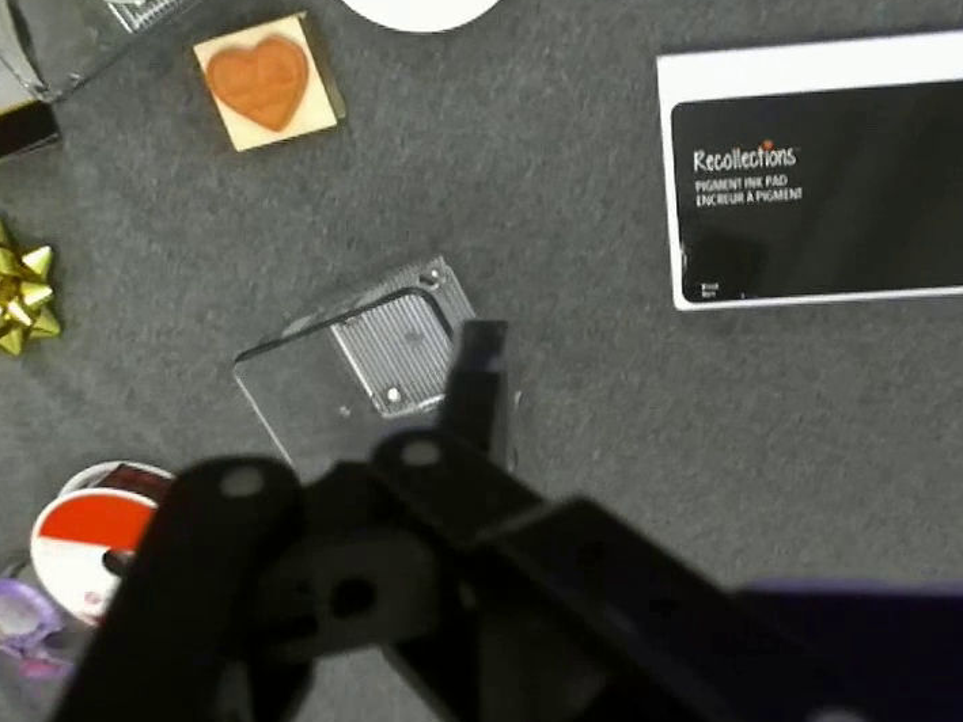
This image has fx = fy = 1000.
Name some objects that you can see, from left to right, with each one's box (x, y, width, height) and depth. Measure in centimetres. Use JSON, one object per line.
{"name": "wooden heart stamp", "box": [205, 35, 106, 98], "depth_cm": 44.8}
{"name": "clear plastic box", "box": [234, 256, 240, 222], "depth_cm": 52.6}

